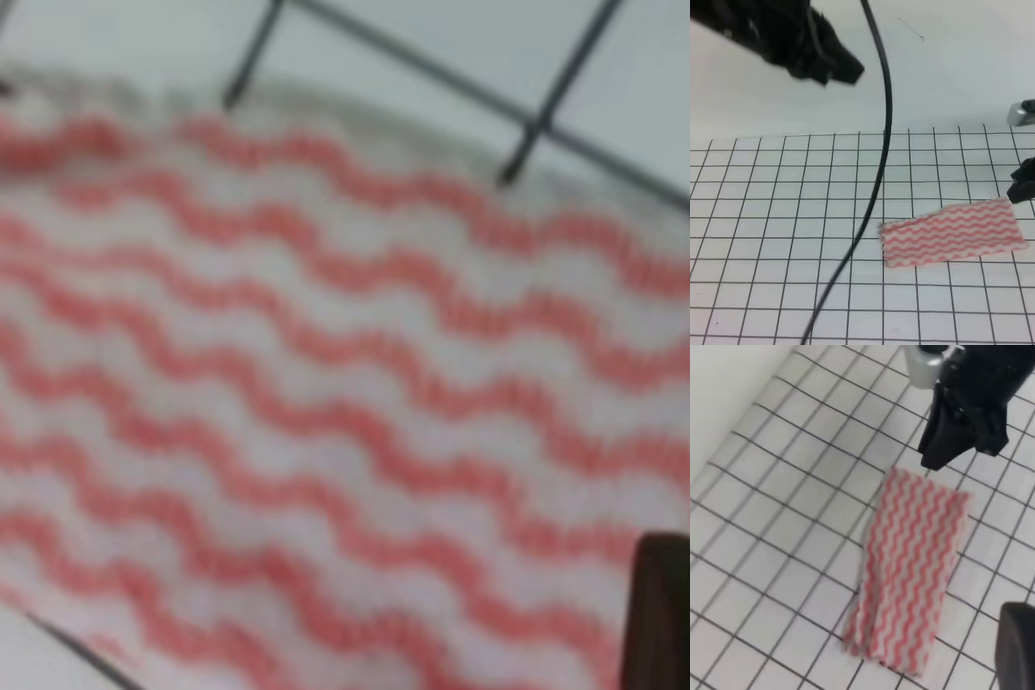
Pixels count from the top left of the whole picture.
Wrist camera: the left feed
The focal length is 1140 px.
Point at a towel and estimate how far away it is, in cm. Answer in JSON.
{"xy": [292, 381], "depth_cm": 19.3}
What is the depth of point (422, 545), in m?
0.19
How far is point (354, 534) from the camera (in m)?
0.19
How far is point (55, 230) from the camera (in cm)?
20.4
